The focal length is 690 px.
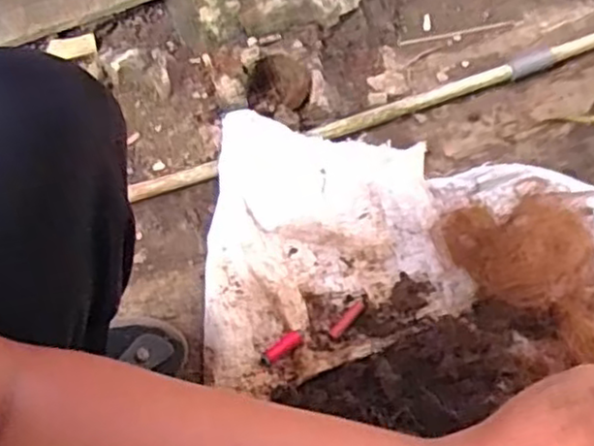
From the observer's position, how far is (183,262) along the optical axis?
0.85 meters

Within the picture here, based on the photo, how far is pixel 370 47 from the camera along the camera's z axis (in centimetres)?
101.2

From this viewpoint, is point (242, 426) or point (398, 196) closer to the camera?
point (242, 426)

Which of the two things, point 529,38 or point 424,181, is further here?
point 529,38

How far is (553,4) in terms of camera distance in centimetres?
111.4

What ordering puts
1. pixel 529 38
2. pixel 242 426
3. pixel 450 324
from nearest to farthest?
pixel 242 426
pixel 450 324
pixel 529 38

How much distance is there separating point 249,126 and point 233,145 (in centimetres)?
3.3

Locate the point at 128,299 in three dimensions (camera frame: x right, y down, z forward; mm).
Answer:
(-205, 93, 826)

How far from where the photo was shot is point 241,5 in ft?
3.07

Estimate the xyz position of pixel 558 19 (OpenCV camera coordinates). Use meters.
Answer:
(0.386, -0.304, 1.090)

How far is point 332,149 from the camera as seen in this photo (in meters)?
0.91

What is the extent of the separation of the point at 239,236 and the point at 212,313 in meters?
0.10

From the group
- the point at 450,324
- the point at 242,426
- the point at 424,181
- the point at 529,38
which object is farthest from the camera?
the point at 529,38

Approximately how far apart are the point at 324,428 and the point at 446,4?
870 millimetres

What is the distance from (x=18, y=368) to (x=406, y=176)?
2.100 ft

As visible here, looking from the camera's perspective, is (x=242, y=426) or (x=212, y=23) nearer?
(x=242, y=426)

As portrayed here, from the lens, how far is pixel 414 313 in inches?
33.35

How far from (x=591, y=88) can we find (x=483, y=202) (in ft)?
0.87

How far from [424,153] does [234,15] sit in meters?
0.32

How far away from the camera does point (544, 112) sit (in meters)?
1.00

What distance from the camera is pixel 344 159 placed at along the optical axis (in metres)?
0.90

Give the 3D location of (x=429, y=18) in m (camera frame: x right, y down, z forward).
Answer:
(0.194, -0.304, 1.062)

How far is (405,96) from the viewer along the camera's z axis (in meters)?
0.98
